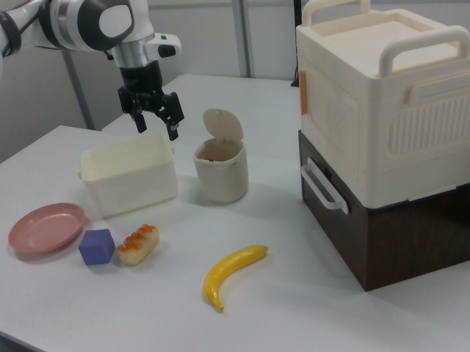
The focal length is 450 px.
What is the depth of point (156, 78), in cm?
86.1
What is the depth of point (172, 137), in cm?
92.1
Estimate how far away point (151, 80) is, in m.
0.855
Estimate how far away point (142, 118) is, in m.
0.969
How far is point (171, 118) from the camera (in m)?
0.883
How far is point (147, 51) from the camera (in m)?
0.816
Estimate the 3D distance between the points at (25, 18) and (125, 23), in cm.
16.0
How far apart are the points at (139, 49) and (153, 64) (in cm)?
5.1
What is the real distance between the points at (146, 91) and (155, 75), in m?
0.035
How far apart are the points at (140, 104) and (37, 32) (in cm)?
23.7
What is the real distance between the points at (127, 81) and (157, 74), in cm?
5.9
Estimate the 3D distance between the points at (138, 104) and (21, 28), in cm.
25.4
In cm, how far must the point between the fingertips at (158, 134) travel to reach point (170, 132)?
5.5
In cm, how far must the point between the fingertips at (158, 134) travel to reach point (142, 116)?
5.5
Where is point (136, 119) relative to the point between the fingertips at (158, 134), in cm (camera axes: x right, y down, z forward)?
-4.5, -3.3, -0.2
